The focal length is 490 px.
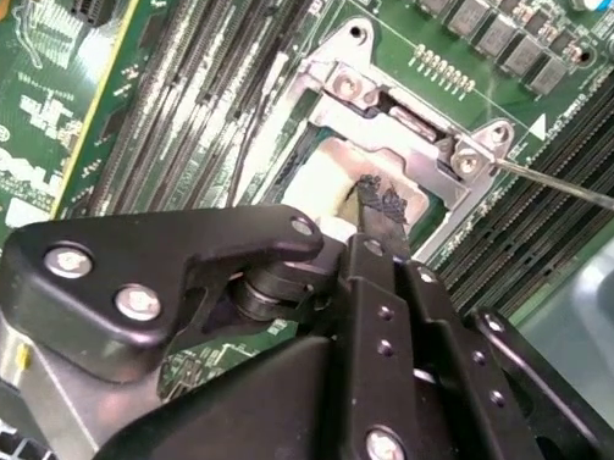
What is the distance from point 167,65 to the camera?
148mm

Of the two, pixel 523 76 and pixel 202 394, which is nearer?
pixel 202 394

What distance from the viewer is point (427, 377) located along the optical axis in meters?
0.092

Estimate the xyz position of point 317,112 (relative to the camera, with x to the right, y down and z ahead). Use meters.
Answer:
(0.003, -0.036, 0.150)

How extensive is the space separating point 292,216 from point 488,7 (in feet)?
0.272

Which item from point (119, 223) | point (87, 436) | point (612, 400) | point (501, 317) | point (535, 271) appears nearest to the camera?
point (87, 436)

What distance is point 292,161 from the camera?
0.521ft

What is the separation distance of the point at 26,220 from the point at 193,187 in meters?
0.066

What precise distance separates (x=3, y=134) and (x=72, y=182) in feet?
0.151

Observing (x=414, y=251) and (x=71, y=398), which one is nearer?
(x=71, y=398)

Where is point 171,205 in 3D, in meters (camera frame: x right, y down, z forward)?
(-0.047, -0.008, 0.172)

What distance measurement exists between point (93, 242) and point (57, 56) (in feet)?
0.331

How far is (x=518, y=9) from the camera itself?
0.137m

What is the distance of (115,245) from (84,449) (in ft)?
0.102

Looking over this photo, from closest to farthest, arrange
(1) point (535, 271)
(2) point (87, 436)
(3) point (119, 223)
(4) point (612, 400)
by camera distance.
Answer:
1. (2) point (87, 436)
2. (3) point (119, 223)
3. (4) point (612, 400)
4. (1) point (535, 271)

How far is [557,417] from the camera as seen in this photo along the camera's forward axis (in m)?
0.095

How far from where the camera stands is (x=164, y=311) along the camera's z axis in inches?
2.83

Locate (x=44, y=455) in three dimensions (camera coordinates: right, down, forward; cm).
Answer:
(-13.6, 11.7, 25.0)

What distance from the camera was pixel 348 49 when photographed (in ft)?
0.474

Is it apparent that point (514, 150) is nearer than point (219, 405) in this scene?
No

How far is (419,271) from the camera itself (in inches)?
4.89

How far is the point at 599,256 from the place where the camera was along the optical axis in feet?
0.577

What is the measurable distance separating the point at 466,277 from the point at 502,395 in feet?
0.337
